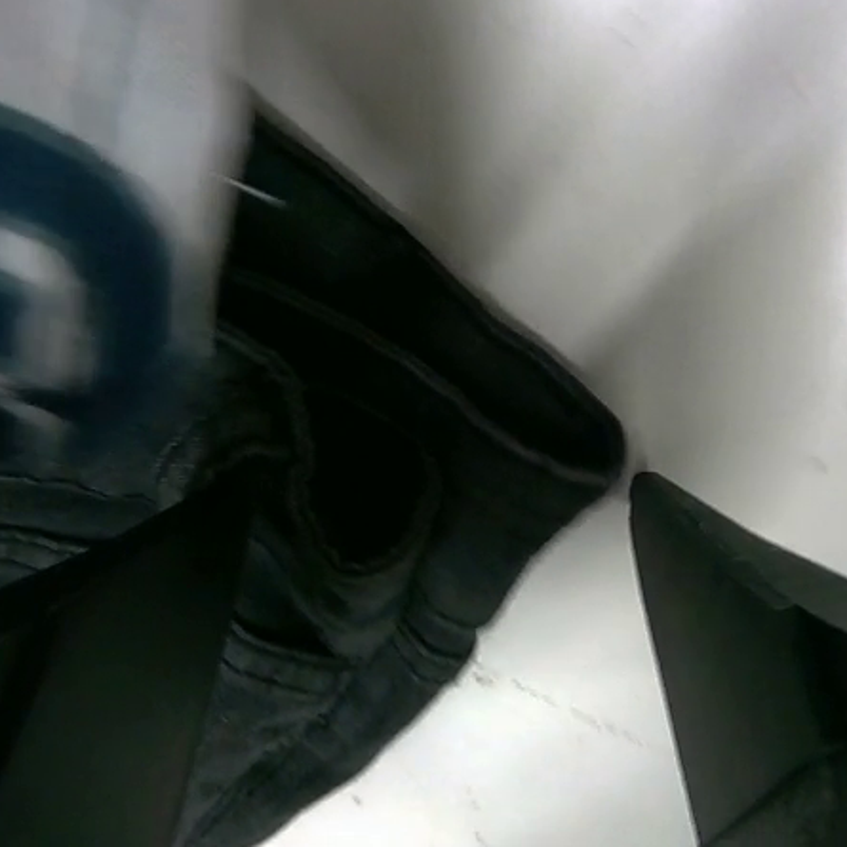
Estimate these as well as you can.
* **end effector lateral offset to the bunched waistband at (366, 505):** left 1.7cm
